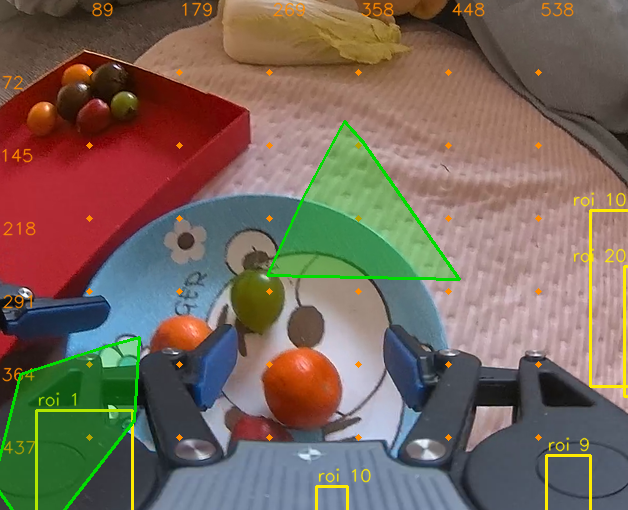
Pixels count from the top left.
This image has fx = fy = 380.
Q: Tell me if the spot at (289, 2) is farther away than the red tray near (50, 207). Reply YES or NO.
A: YES
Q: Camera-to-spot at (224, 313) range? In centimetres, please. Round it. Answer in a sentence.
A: The distance from the camera to the spot at (224, 313) is 23 centimetres.
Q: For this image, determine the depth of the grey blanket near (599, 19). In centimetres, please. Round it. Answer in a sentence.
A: The grey blanket near (599, 19) is at a depth of 30 centimetres.
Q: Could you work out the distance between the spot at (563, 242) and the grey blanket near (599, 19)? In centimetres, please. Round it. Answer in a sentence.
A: Measured in 3D, the distance from the spot at (563, 242) to the grey blanket near (599, 19) is 29 centimetres.
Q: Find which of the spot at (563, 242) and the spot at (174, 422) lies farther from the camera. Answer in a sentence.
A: Of the spot at (563, 242) and the spot at (174, 422), the more remote from the camera is the spot at (563, 242).
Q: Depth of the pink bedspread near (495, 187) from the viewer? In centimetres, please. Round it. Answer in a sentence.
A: The depth at the pink bedspread near (495, 187) is 29 centimetres.
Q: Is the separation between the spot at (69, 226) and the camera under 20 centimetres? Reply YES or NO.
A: NO
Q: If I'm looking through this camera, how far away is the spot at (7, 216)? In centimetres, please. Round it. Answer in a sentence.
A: In camera coordinates, the spot at (7, 216) has a depth of 25 centimetres.
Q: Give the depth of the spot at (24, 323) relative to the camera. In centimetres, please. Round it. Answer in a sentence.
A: The distance from the camera to the spot at (24, 323) comes out to 13 centimetres.
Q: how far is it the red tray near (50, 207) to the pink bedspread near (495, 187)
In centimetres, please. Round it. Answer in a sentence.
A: As the crow flies, the red tray near (50, 207) to the pink bedspread near (495, 187) is 35 centimetres.
